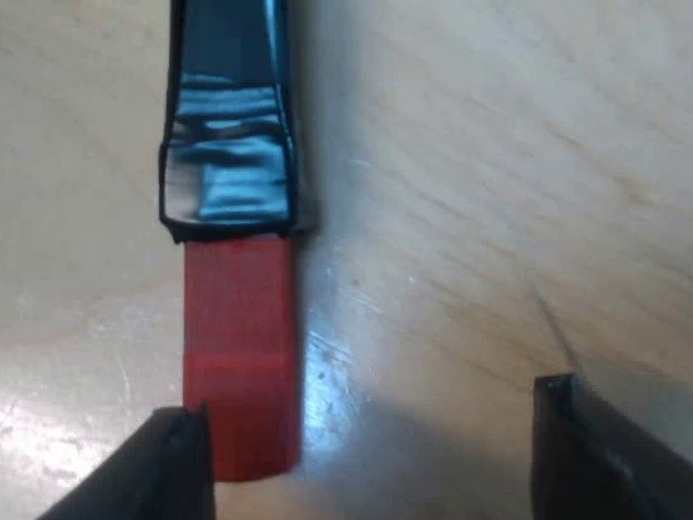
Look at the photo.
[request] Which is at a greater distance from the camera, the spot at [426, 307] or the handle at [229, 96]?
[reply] The spot at [426, 307]
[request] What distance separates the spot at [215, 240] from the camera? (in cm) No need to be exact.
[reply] Roughly 15 cm
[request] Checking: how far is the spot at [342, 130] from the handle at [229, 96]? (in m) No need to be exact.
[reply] Roughly 0.04 m
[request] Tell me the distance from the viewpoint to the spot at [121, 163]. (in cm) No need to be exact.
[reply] Roughly 17 cm
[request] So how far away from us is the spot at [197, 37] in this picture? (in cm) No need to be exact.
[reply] Roughly 15 cm
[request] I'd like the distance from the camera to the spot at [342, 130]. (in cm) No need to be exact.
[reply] Roughly 17 cm
